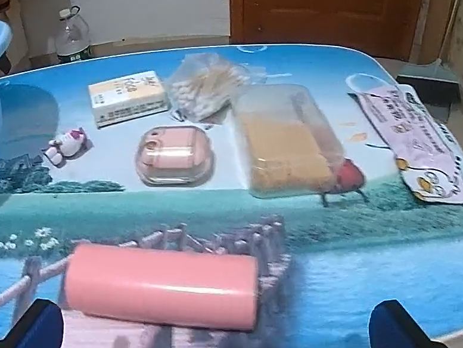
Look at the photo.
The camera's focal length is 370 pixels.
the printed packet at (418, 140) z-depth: 25 cm.
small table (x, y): (364, 262)
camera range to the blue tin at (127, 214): Not in this picture.
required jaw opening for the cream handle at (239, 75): Not visible.
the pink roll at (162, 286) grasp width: 3 cm.
